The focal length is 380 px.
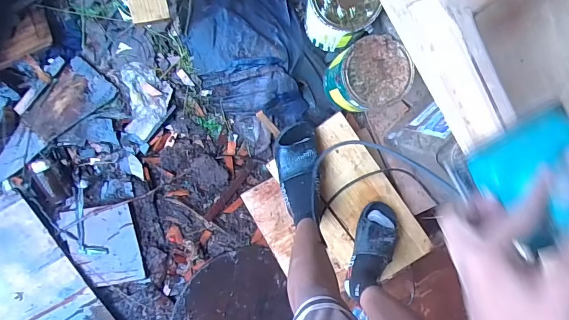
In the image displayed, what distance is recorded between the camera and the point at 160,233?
3.480 ft

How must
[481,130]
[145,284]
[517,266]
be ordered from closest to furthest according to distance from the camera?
[517,266] → [481,130] → [145,284]

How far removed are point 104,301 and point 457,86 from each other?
106.6 centimetres

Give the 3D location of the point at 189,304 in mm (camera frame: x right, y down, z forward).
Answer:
(-272, 412, 1091)

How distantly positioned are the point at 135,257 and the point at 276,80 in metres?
0.607

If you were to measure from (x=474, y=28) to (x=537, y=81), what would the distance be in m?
0.142

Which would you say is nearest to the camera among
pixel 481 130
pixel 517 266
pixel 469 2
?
pixel 517 266

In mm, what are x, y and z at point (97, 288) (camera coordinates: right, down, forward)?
(-518, 355, 1059)

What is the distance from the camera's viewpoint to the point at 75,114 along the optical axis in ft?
3.212

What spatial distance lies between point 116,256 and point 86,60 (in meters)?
0.523

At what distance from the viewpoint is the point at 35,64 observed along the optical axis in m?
0.944

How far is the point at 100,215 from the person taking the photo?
1.007 metres

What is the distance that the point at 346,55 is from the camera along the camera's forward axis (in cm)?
84.0

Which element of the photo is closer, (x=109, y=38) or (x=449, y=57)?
(x=449, y=57)

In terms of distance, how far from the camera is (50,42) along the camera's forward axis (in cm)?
93.4

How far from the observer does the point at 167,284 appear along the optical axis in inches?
43.39

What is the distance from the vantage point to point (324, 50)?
1.024 m

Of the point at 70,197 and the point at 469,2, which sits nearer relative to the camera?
the point at 469,2

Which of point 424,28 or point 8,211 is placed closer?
point 424,28

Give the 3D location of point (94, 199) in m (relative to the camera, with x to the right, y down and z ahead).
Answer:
(-0.506, 0.106, 1.023)

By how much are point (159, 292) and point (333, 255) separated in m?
0.511

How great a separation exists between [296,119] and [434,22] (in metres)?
0.693

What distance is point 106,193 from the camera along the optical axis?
1021 mm
